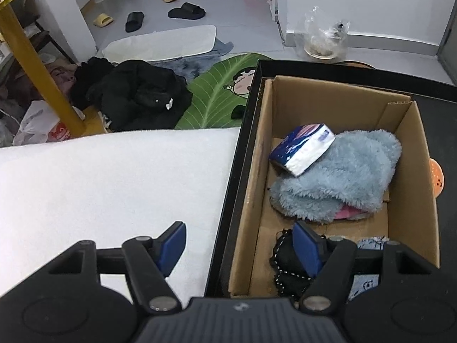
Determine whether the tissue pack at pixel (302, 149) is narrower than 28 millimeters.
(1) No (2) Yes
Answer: 1
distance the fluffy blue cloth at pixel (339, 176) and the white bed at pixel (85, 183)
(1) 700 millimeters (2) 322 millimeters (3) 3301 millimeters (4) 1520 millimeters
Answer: 2
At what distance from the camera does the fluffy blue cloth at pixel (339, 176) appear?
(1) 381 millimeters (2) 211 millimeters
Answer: 2
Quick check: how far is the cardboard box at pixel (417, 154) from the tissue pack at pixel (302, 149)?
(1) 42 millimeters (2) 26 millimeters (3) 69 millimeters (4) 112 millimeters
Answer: 4
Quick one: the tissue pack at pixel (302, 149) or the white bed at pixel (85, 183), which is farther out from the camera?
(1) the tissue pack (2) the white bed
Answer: 2
